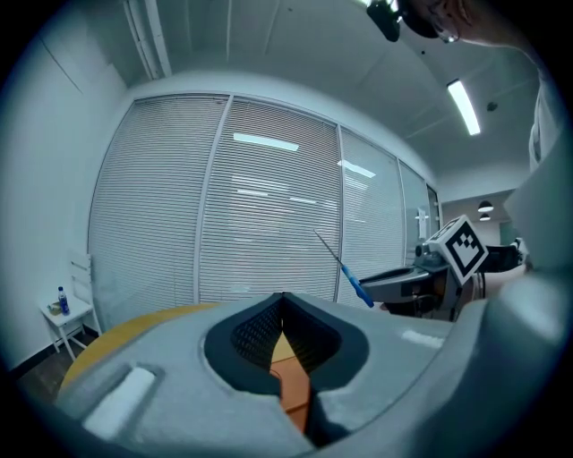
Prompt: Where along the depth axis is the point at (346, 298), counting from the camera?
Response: The point at (346, 298) is at a depth of 1.101 metres.

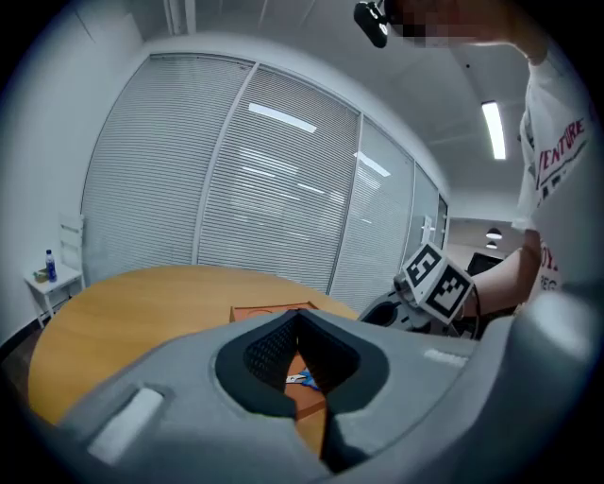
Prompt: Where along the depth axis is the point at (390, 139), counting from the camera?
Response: The point at (390, 139) is at a depth of 1.361 metres.

